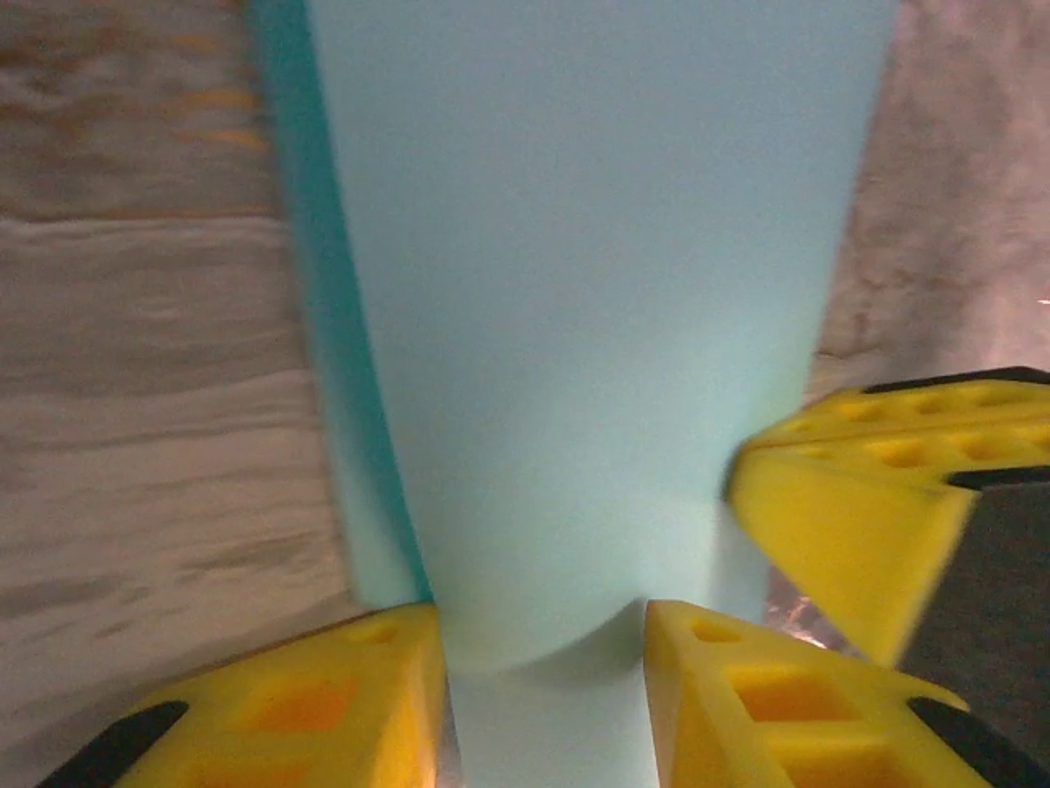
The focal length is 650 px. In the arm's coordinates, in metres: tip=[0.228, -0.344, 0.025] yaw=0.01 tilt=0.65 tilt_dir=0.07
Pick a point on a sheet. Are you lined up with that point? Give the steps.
Sheet: at (591, 329)
Where the gripper would land if lowered straight down: (502, 599)
Error right in the image ≈ 0.016 m
Error up in the image ≈ 0.041 m
Image right, in the arm's axes = (cos(yaw), sin(yaw)) = (cos(0.01), sin(0.01)) = (1.000, 0.010)
Image up, in the arm's axes = (-sin(yaw), cos(yaw)) = (-0.010, 1.000)
Move = error right * image right + error up * image up = 0.016 * (1.000, 0.010) + 0.041 * (-0.010, 1.000) = (0.016, 0.041) m
Target = tip + move = (0.228, -0.344) + (0.016, 0.041) = (0.244, -0.303) m
Length of the move = sqrt(0.016^2 + 0.041^2) = 0.044 m
Lined up (within 0.02 m)? 0.044 >= 0.02, so no
